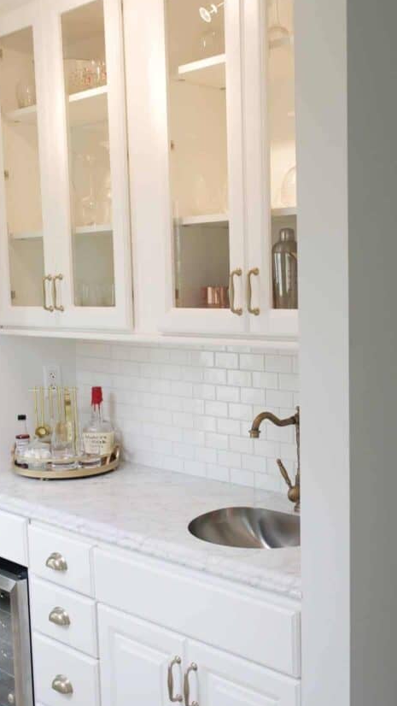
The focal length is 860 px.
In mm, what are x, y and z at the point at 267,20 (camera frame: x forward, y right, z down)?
(2078, 164, -789)

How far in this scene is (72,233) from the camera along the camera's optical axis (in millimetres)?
2738

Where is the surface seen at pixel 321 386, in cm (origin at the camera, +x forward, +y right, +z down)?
(163, 23, 6)

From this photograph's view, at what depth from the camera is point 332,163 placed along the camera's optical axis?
1577 mm

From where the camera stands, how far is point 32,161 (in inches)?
113

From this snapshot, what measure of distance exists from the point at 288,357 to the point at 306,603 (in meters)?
0.95

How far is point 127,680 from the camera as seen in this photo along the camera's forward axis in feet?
7.29

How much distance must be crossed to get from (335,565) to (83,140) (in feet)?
5.20

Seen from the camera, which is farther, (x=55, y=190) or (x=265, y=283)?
(x=55, y=190)

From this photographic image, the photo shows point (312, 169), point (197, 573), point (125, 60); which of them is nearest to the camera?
point (312, 169)

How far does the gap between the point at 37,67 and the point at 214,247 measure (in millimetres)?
973

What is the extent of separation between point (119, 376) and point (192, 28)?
1288 mm

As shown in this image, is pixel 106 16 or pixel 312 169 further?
pixel 106 16

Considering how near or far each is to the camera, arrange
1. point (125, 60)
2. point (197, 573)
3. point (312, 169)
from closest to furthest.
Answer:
point (312, 169)
point (197, 573)
point (125, 60)

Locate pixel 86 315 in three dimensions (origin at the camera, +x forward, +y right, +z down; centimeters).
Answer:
(270, -35, -12)

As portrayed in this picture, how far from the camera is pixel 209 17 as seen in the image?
2.21 m

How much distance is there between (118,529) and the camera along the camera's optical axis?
2.24m

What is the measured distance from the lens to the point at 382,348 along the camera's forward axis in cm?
169

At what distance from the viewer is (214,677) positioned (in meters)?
1.98

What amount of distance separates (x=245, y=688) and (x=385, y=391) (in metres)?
0.75

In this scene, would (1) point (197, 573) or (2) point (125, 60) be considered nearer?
(1) point (197, 573)

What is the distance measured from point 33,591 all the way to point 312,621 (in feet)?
3.57

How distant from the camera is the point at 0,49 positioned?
2.89 m
